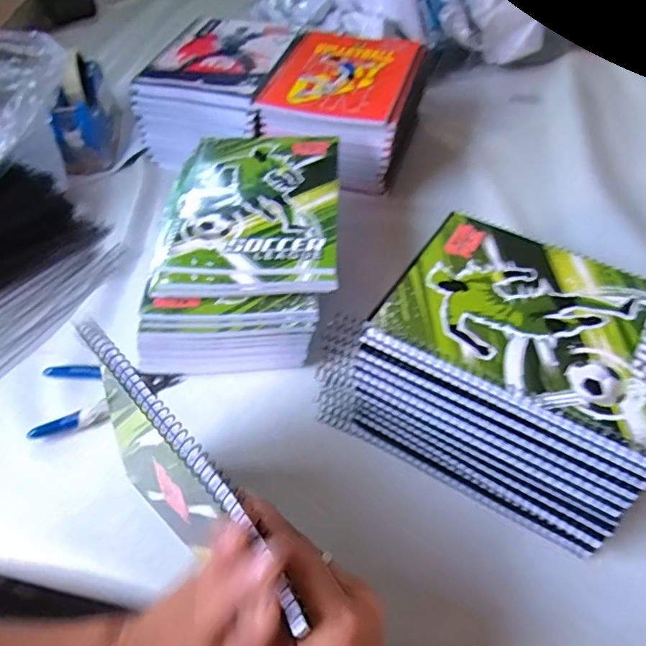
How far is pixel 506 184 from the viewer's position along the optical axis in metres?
0.65

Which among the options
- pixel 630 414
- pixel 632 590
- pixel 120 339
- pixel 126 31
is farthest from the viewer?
pixel 126 31

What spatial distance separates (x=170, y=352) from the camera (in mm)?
456

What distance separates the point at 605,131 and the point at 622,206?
15.6 centimetres

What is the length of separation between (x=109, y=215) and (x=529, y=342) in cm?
50.1

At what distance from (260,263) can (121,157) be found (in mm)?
385

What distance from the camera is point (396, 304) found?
37.4cm

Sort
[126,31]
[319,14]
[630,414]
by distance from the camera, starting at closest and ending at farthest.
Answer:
[630,414] < [319,14] < [126,31]

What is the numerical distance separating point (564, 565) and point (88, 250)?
0.55 metres

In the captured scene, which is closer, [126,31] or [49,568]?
[49,568]

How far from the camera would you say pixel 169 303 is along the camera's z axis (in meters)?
0.44

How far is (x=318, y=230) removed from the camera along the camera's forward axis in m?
0.45

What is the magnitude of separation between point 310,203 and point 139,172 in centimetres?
31.7

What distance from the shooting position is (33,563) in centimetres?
38.8

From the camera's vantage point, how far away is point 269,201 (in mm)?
480

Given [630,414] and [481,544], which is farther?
[481,544]

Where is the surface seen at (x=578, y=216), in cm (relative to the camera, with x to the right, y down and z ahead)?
(29.8, -12.5, 61.3)

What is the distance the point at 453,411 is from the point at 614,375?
0.10m

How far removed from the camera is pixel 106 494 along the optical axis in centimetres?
41.3

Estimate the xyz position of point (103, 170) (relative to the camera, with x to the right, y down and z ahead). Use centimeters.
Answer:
(-29.1, -20.2, 69.3)

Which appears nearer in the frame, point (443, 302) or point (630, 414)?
point (630, 414)

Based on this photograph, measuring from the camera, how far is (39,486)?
42.2 cm

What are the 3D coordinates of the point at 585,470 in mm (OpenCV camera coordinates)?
(163, 92, 326)
